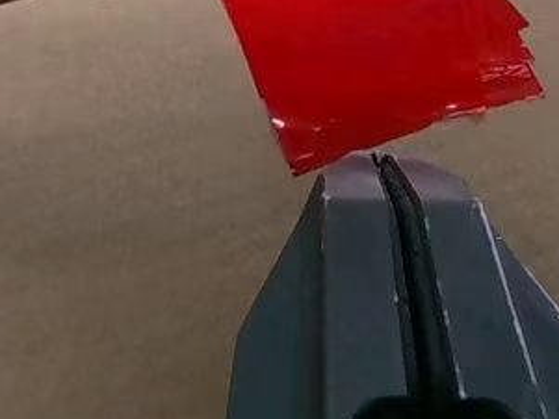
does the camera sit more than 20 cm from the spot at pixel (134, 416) no
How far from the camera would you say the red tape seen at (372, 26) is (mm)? approx. 125 mm
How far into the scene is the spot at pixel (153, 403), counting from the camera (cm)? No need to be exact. approx. 9 cm
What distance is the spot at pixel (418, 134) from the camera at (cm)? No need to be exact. approx. 12 cm
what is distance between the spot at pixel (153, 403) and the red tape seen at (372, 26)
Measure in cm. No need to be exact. approx. 7 cm
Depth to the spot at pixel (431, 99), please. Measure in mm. approx. 118 mm
